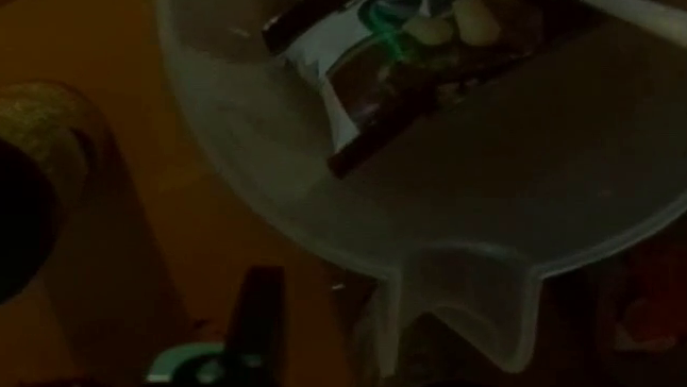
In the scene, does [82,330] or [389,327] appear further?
[82,330]

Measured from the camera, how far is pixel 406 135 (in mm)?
228

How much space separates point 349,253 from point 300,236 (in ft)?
0.040

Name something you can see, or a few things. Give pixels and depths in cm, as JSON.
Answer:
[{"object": "dark snack packet", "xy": [433, 36], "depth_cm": 21.8}, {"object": "metal fork", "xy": [620, 10], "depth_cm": 17.4}]

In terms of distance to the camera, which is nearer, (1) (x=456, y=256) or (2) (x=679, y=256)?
(1) (x=456, y=256)

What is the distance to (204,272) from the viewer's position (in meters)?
0.298

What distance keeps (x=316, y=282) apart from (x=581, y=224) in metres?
0.133

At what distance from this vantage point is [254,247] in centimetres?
29.7

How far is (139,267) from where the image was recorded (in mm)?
295

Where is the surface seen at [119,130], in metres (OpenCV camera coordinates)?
(-0.080, -0.023, 0.279)

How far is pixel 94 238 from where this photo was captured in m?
0.290

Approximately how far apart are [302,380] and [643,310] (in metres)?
0.138

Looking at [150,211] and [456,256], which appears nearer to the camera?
[456,256]

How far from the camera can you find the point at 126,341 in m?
0.304

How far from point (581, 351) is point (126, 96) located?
20.8 centimetres

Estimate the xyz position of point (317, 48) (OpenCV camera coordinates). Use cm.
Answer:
(-0.8, -4.5, 24.0)

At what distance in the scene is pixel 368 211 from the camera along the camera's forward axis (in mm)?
197

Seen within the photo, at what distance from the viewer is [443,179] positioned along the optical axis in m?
0.218
